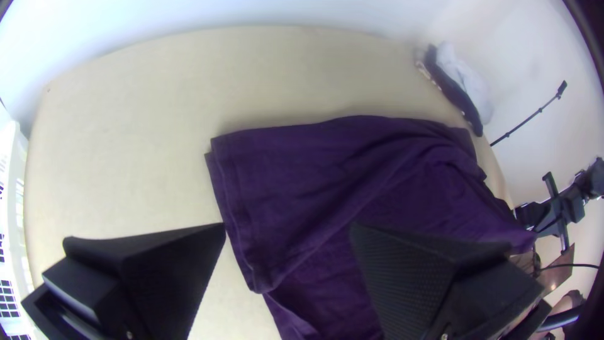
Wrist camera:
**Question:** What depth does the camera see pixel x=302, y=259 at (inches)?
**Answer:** 7.7 inches.

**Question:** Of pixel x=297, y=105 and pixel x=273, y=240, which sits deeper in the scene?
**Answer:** Pixel x=297, y=105 sits farther back.

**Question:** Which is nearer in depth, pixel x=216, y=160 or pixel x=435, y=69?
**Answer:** The closer one is pixel x=216, y=160.

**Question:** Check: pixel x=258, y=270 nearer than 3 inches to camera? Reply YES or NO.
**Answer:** NO

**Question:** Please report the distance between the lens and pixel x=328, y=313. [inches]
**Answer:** 7.8 inches from the camera.

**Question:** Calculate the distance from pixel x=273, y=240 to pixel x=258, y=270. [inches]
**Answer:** They're about 1.3 inches apart.

